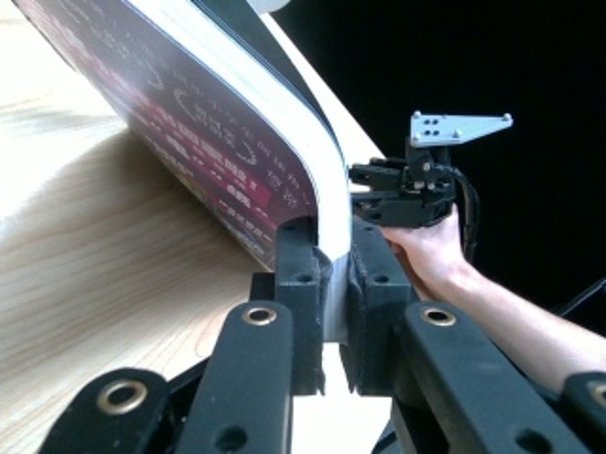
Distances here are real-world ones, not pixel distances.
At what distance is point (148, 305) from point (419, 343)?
232 mm

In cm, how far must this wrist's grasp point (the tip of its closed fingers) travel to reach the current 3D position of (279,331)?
4.8

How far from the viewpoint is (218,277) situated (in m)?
0.309

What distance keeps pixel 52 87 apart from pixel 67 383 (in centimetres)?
21.9

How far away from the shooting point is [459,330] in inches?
2.74

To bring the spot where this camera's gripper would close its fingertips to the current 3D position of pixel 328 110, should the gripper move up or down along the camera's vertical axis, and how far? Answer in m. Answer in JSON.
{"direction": "up", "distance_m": 0.162}

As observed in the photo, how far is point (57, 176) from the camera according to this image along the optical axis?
0.268m

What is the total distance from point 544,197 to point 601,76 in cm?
27.2

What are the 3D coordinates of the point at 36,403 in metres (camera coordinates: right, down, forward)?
(-0.136, 0.090, 0.201)

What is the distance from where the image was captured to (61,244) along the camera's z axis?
0.812 ft

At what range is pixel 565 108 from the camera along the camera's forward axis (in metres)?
0.901

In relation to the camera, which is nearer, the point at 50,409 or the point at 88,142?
the point at 50,409

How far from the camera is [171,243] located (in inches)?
11.71

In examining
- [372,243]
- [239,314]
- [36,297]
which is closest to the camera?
[239,314]

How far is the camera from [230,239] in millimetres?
334

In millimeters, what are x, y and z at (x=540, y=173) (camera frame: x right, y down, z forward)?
(547, -125, 969)

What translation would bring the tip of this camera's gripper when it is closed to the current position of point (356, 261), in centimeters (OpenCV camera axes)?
(0.7, 0.1, -2.3)

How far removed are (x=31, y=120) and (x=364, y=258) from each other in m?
0.289

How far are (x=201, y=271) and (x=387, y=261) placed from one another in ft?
0.767

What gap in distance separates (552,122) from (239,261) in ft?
2.886

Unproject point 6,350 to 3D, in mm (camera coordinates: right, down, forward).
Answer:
(-154, 64, 203)

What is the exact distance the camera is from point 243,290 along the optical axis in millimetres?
316

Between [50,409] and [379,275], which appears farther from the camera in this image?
[50,409]

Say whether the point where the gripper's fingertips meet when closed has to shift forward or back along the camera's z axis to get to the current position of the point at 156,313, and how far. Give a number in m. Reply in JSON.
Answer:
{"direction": "forward", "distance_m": 0.151}

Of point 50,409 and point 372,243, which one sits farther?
point 50,409

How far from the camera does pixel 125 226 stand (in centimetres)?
28.1

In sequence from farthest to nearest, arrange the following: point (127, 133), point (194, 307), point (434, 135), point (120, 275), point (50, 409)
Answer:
point (434, 135) → point (127, 133) → point (194, 307) → point (120, 275) → point (50, 409)
